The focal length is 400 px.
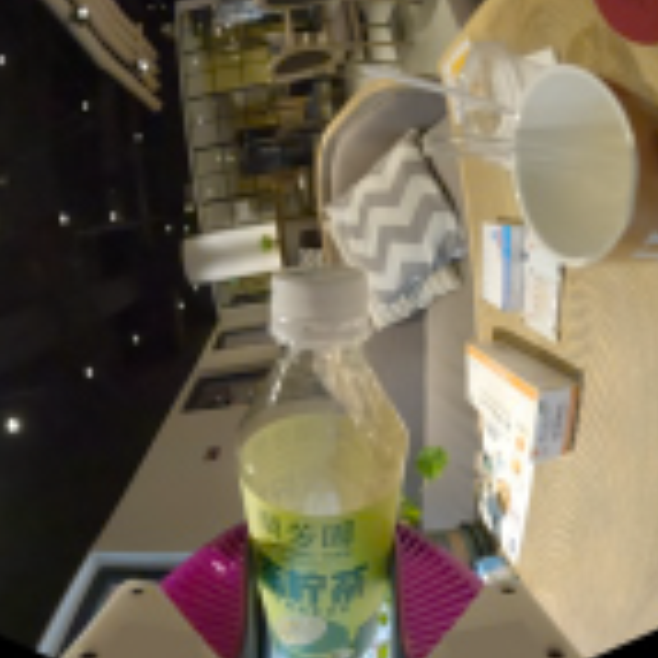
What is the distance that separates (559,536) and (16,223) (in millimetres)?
3522

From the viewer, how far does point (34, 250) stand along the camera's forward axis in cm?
258.2

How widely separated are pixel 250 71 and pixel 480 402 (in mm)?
6476

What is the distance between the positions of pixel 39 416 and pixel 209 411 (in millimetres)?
1655

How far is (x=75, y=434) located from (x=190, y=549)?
180.3 cm

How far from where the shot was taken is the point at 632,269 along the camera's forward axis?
9.04 inches

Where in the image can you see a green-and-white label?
(319, 549)

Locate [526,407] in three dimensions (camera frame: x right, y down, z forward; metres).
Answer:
(0.181, 0.068, 0.331)

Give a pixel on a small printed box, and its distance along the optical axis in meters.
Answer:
[508,421], 0.366 meters

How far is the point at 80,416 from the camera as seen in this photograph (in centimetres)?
297.7

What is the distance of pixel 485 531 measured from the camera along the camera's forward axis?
0.539 meters

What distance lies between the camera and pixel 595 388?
0.948 feet

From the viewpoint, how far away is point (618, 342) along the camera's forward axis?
0.255 meters

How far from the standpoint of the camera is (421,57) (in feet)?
7.054

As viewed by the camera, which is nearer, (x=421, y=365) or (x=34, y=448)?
(x=421, y=365)

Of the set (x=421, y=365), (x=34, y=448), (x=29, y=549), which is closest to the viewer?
(x=421, y=365)

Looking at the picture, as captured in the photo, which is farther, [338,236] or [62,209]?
[62,209]

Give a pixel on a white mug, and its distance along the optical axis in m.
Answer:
(568, 158), 0.167 m

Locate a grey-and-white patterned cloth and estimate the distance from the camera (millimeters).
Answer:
[388,190], 1141 millimeters

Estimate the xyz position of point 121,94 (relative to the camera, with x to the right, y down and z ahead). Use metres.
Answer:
(-2.542, -3.030, 3.868)

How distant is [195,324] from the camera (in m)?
6.207
